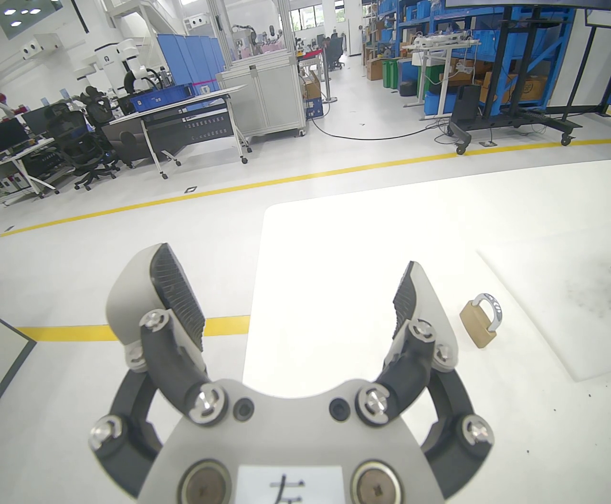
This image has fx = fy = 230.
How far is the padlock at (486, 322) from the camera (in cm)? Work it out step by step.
Real size ≈ 4.3 cm
Edge pixels: (471, 300), (495, 336)
Apparent size = √((495 − 471)² + (336 − 300)²) = 43 px
Distance from the camera = focal length × real size / apparent size = 230 × 4.3 / 43 = 23.0 cm
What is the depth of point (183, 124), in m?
2.83
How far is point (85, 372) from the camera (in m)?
1.17
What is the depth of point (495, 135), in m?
2.24
